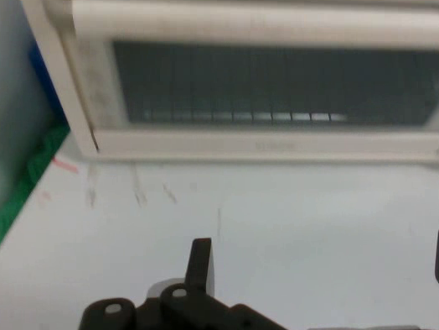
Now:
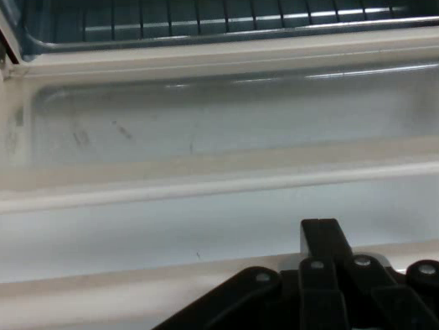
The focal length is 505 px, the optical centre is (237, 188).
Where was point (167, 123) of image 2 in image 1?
[205, 193]
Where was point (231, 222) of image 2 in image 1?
[247, 273]
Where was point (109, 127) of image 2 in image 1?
[162, 192]
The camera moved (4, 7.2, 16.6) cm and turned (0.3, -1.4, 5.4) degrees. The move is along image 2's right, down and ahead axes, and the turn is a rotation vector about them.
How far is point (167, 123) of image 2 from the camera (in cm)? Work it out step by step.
In image 1: (205, 193)
Lens distortion: small
Corrected for the turn = (205, 193) rotated by (-0.3, 1.4, -5.4) degrees = (218, 198)
Disparity in y = 198 - 123 = 75 px
Pixels from centre = 198 - 188 = 10 px
Depth = (focal length · move down - pixels from centre · move ahead) / disparity = (505 · 7.2 - 10 · 16.6) / 75 = (3636 - 166) / 75 = 3470 / 75 = 46.3 cm
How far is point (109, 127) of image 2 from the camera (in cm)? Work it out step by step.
In image 1: (162, 192)
Lens distortion: small
Corrected for the turn = (162, 192) rotated by (-0.3, 1.4, -5.4) degrees = (175, 201)
Disparity in y = 201 - 127 = 74 px
Pixels from centre = 201 - 188 = 13 px
Depth = (focal length · move down - pixels from centre · move ahead) / disparity = (505 · 7.2 - 13 · 16.6) / 74 = (3636 - 215.8) / 74 = 3420.2 / 74 = 46.2 cm
